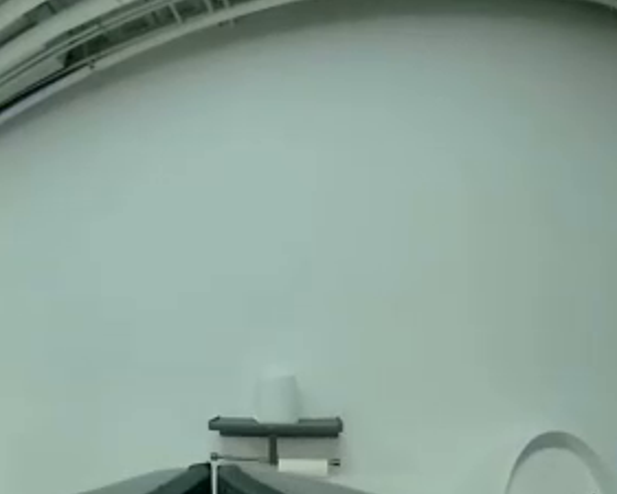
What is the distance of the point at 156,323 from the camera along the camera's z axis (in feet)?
2.803

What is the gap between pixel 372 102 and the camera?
1.137 meters

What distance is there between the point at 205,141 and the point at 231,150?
0.375 feet

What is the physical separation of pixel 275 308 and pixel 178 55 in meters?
1.245

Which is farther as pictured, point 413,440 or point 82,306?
point 82,306

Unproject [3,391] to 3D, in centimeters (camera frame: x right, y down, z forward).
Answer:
(-105.6, 49.8, 76.9)

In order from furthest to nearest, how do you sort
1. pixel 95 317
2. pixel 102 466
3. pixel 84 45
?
pixel 84 45
pixel 95 317
pixel 102 466

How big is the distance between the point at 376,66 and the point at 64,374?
59.86 inches

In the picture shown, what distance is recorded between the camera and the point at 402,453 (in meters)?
0.713

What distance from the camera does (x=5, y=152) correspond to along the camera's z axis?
4.137 feet

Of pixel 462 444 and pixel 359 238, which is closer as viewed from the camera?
pixel 462 444

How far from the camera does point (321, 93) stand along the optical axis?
1.167 metres

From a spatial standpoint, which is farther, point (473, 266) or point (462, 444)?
point (473, 266)

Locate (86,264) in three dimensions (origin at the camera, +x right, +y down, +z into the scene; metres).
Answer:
(-0.739, 0.042, 0.950)

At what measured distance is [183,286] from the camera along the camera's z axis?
89.8 cm

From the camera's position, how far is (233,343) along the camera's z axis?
0.826 meters

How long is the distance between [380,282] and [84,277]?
92.6 cm

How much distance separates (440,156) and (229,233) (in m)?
0.678

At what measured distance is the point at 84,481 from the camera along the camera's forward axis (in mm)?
662

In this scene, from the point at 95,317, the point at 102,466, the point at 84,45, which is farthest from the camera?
the point at 84,45

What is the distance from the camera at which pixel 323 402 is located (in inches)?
30.09

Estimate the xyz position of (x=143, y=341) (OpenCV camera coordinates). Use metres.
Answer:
(-0.461, 0.266, 0.833)

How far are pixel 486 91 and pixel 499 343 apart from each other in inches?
33.66
